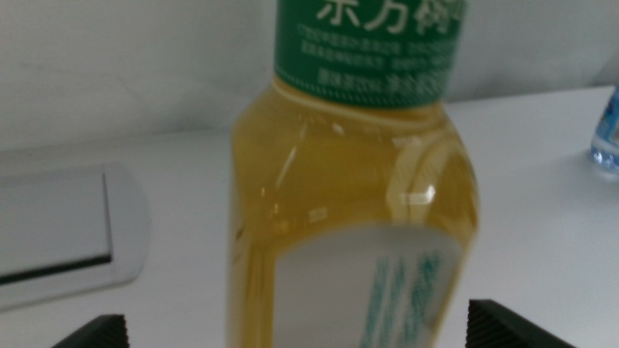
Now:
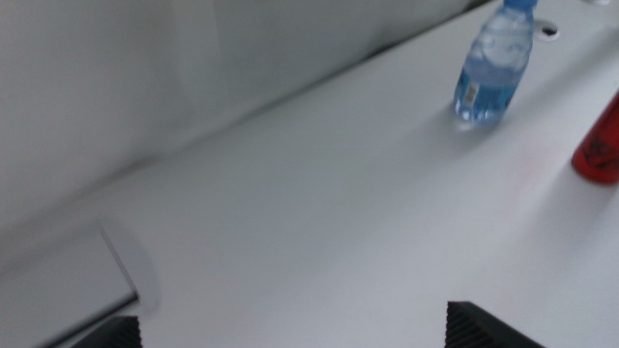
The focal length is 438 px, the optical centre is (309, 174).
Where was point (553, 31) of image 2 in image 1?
out of view
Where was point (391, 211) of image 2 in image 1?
[509, 244]
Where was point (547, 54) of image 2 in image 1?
out of view
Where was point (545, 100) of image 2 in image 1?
out of view
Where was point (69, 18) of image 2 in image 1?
out of view
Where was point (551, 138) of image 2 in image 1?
out of view
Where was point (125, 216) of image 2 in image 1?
[135, 167]
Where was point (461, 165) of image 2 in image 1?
[613, 215]
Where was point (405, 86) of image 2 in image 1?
[523, 127]
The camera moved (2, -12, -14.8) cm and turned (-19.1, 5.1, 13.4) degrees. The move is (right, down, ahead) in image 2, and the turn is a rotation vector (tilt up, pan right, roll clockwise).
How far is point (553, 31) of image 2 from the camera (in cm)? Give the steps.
Same point in image 1: out of view, so can't triangulate
Estimated depth ≈ 60.6 cm
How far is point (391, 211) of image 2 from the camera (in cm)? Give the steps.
Same point in image 1: (509, 244)
Lens distortion: small
Without the rotation = (509, 244) rotated by (19.1, -5.1, -13.4) degrees = (460, 55)
Disparity in y = 55 - 211 = -156 px
Pixels from centre = 55 - 174 = -119 px
Depth = (focal length * move down - pixels from centre * move ahead) / disparity = (438 * (-12) - (-119) * (-14.8)) / (-156) = (-5256 - 1761.2) / (-156) = -7017.2 / (-156) = 45.0 cm
